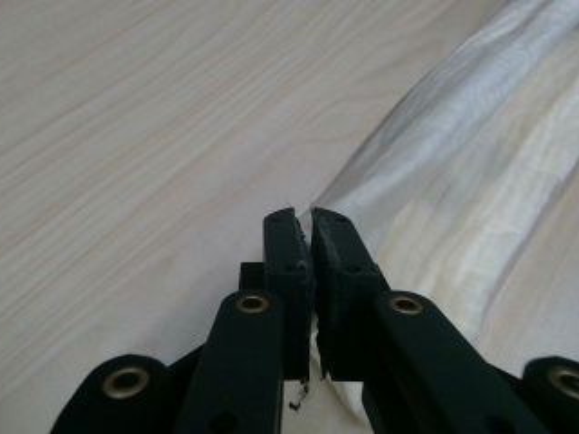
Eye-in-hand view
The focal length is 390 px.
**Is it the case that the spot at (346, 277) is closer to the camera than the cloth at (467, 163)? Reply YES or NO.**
YES

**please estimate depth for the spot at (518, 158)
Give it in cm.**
It's roughly 20.5 cm from the lens.

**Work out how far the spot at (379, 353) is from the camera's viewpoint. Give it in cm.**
Roughly 7.1 cm.

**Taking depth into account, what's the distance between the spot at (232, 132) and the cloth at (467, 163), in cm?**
It comes to 12.2 cm.

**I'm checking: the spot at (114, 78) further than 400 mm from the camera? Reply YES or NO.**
NO

